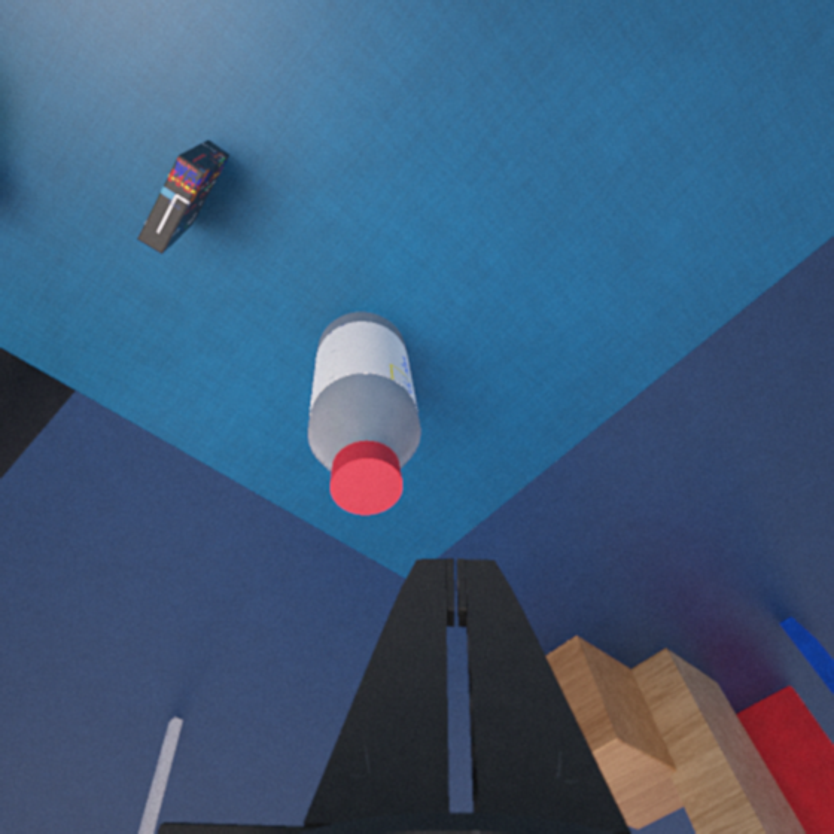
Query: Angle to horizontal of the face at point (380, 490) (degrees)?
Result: 0 degrees.
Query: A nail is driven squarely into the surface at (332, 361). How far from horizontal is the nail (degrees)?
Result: 0 degrees.
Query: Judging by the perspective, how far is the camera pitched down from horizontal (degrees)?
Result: 57 degrees.
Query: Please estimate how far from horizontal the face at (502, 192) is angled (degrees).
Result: 0 degrees.
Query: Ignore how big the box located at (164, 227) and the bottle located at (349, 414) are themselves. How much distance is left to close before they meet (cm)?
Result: 8.9 cm.
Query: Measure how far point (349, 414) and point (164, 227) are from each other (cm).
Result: 11.2 cm.
